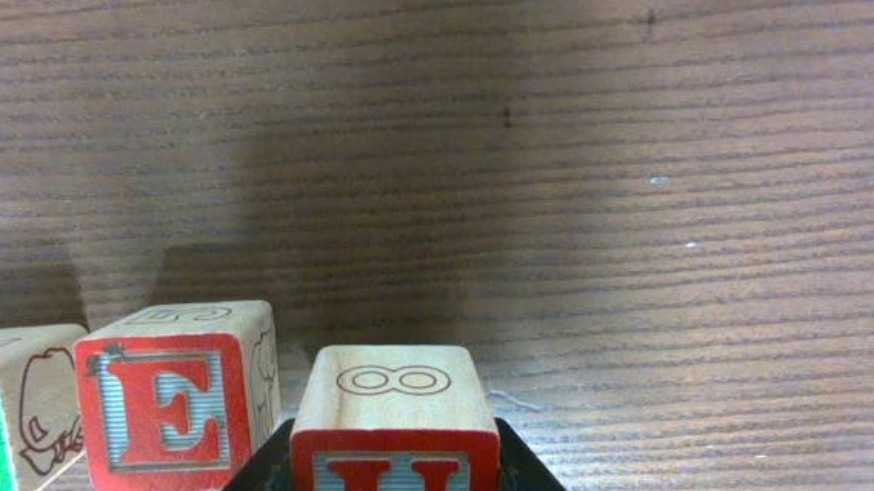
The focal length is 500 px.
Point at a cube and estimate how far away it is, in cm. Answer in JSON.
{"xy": [177, 371], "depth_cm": 8.8}
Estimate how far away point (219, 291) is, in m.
0.117
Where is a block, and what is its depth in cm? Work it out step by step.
Location: (393, 442)
Edges: (291, 447), (497, 447)
Span in pixels = 497 - 291 = 206 px
Real span ~ 2.9 cm
Distance from the camera = focal length * real span / span in pixels = 500 * 2.9 / 206 = 7.0 cm
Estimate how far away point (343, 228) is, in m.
0.116
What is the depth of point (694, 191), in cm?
11.7
